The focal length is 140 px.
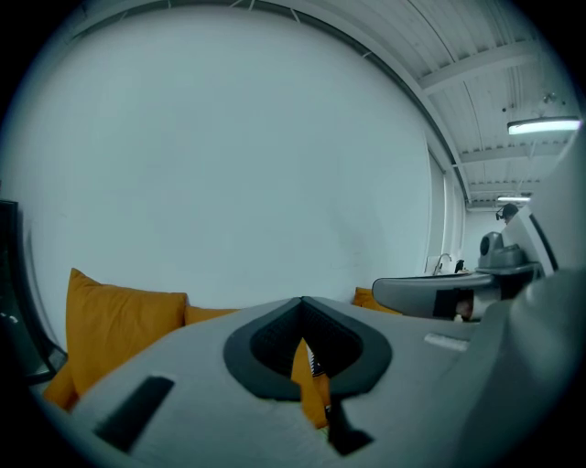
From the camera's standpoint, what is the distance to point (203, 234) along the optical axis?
1.246 ft

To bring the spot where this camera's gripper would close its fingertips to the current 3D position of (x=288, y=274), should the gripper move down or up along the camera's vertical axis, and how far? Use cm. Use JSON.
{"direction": "down", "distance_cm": 10.5}

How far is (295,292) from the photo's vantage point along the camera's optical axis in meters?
0.51

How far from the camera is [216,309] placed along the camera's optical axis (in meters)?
0.38

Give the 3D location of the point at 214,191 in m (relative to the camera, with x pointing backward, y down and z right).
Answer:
(-0.385, -0.126, -0.257)

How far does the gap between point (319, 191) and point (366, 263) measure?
439 mm

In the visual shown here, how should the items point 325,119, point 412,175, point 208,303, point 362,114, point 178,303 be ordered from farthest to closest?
point 412,175 > point 362,114 > point 325,119 > point 208,303 > point 178,303

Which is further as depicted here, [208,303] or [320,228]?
[320,228]

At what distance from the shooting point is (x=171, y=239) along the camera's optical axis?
0.34m

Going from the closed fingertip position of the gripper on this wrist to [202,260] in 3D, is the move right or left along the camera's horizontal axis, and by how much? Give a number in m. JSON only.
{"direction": "left", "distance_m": 0.304}

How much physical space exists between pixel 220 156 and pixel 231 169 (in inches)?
2.30

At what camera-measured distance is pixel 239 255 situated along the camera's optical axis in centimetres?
42.6

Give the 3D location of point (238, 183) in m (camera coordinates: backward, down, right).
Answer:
(-0.412, -0.157, -0.188)

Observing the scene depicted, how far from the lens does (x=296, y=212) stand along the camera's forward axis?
0.49 meters

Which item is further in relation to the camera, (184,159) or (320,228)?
(320,228)

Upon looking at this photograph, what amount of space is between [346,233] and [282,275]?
32.8 cm

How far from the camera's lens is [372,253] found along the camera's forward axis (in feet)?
2.18

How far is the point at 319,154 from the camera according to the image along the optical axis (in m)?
0.52

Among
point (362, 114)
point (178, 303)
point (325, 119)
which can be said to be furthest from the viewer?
point (362, 114)

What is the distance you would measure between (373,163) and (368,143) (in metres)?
0.12

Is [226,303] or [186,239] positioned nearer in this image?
[186,239]

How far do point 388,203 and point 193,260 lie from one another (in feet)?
3.11

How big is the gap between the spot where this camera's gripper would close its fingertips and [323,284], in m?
0.49

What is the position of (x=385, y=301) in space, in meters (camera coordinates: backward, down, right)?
(-0.109, 0.066, 0.084)

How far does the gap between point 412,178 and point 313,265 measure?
1006 millimetres

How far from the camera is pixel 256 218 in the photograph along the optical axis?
1.451 feet

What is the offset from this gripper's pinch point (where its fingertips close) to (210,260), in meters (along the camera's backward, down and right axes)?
(-0.280, 0.039, -0.282)
